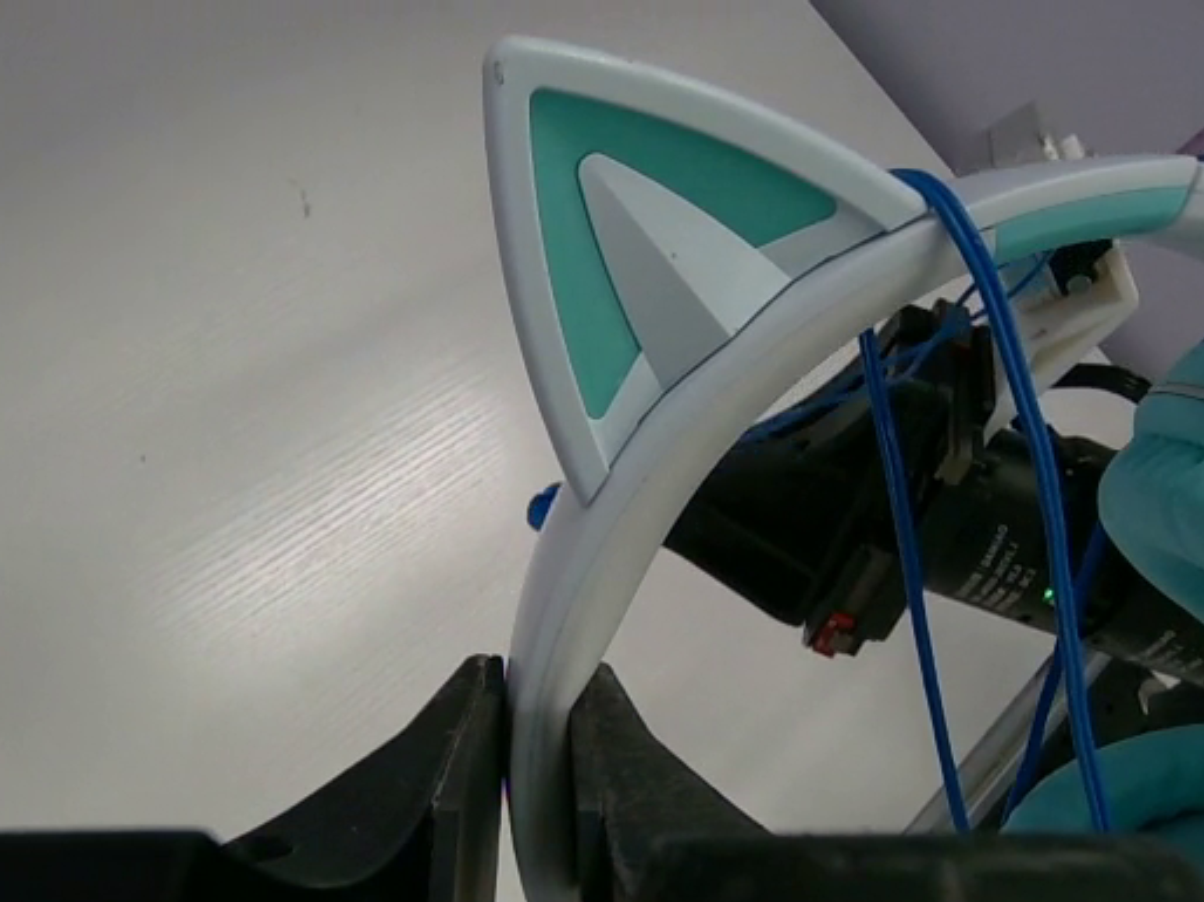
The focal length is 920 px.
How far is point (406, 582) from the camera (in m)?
0.492
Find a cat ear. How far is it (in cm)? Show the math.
Pixel: (664, 205)
Opposite edges: (493, 52), (735, 332)
Size in pixels = √((735 − 493)² + (332 − 52)²) = 370 px
True size ≈ 4.1 cm
Distance from the camera = focal length × true size / size in pixels = 920 × 4.1 / 370 = 10.2 cm
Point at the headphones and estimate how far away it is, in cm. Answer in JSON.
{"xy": [699, 247], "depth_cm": 10.8}
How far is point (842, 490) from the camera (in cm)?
28.5
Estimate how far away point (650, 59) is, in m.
0.648
